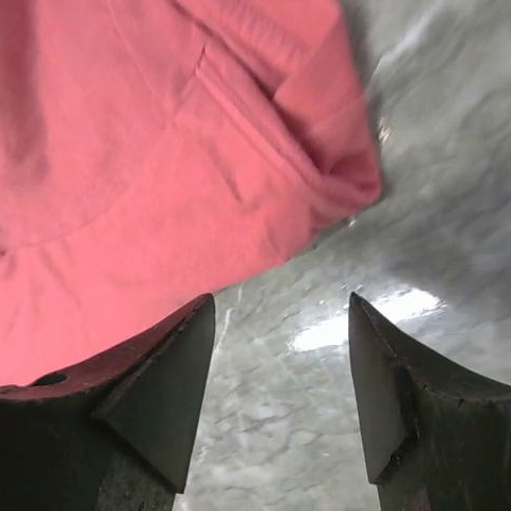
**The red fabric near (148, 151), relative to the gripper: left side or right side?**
left

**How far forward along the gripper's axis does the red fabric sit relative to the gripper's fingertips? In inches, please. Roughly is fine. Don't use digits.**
three inches

